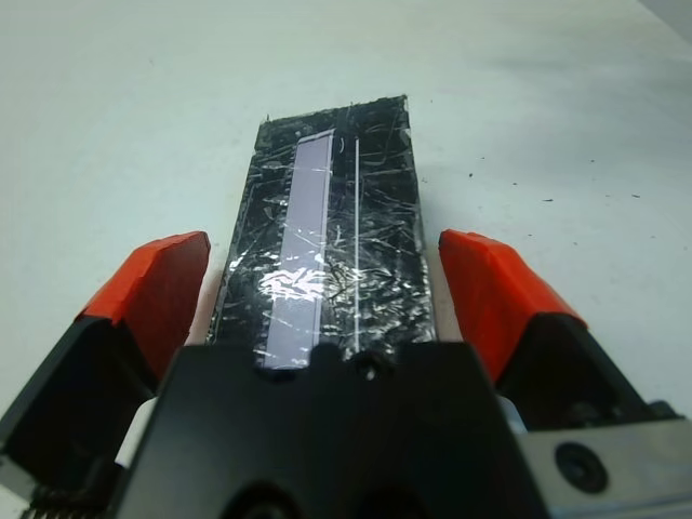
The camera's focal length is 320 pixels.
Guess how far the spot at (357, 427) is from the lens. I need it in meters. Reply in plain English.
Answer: The distance between the lens and the spot at (357, 427) is 0.048 meters.
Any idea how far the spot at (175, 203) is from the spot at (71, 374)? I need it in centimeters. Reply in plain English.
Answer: In the real scene, the spot at (175, 203) and the spot at (71, 374) are separated by 12.8 centimeters, point to point.
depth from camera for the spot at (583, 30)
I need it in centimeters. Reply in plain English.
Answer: Seen from the camera, the spot at (583, 30) lies at a depth of 22.1 centimeters.
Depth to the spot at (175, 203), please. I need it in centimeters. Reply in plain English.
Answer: The camera sees the spot at (175, 203) at a depth of 17.7 centimeters.
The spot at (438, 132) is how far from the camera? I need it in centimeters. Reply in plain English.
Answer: The depth of the spot at (438, 132) is 18.4 centimeters.
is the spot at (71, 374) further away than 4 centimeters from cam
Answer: yes
